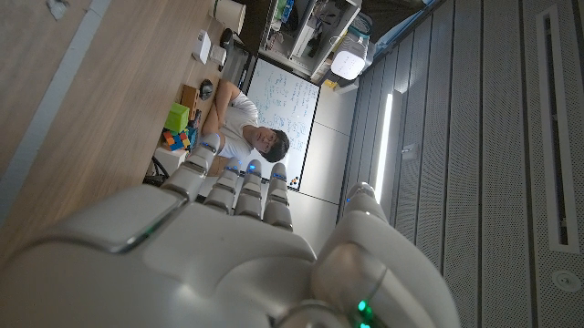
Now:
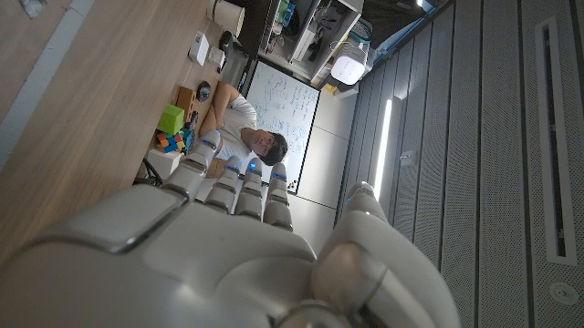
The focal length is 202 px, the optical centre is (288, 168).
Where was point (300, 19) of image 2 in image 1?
[299, 15]
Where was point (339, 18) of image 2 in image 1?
[339, 13]
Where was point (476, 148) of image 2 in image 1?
[478, 139]
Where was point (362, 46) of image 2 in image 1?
[362, 40]
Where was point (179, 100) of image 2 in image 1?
[183, 99]
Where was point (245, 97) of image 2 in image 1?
[246, 94]
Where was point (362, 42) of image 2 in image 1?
[362, 36]
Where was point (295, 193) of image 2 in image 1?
[297, 190]
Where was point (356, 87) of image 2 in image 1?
[356, 81]
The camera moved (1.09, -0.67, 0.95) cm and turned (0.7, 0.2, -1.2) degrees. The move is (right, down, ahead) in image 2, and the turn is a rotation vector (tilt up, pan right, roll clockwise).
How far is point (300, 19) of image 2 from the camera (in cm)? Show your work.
Same point in image 1: (299, 15)
Lens distortion: small, but non-square pixels can throw off triangulation
Depth ≈ 206.6 cm
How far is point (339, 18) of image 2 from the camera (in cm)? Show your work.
Same point in image 1: (339, 13)
Lens distortion: small, but non-square pixels can throw off triangulation
Depth ≈ 184.4 cm
